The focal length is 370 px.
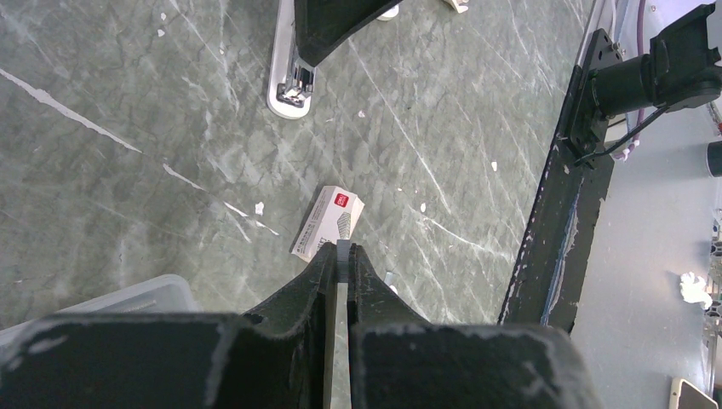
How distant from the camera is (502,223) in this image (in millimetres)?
373

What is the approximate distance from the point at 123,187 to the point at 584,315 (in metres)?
0.48

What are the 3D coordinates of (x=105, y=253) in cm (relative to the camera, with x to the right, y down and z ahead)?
(-13.9, 2.5, 19.8)

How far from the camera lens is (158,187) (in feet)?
0.70

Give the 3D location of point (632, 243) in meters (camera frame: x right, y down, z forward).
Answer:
(0.384, 0.051, 0.513)

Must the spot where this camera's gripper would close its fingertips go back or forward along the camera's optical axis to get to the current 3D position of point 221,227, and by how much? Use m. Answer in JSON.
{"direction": "forward", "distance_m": 0.082}

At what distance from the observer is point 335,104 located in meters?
0.28

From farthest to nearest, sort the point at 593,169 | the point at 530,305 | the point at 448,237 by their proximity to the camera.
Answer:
the point at 593,169 → the point at 530,305 → the point at 448,237

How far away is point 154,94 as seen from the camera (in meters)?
0.22

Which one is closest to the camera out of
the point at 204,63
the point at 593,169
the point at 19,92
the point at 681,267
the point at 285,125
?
the point at 19,92

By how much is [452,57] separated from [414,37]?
0.158 ft

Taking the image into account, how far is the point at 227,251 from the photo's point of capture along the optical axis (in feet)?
0.76

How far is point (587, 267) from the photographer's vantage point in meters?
0.45

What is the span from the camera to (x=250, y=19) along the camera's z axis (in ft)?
0.82

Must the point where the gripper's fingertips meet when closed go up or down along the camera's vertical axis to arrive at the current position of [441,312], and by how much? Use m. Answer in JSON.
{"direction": "down", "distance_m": 0.075}

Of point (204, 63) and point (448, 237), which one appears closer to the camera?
point (204, 63)

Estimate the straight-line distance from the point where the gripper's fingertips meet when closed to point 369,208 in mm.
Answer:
142

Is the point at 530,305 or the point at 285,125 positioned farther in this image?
the point at 530,305

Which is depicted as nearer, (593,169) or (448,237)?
(448,237)

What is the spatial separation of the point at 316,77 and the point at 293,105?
0.04 meters

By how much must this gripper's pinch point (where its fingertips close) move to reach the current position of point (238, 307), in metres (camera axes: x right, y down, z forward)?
(-0.071, 0.046, 0.084)

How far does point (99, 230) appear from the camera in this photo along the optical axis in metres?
0.20

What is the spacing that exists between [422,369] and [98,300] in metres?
0.20

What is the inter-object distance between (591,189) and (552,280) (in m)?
0.14

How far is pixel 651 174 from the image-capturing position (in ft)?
1.86

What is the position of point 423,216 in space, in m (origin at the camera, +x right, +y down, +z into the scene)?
(0.055, 0.008, 0.319)

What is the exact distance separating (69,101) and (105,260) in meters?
0.09
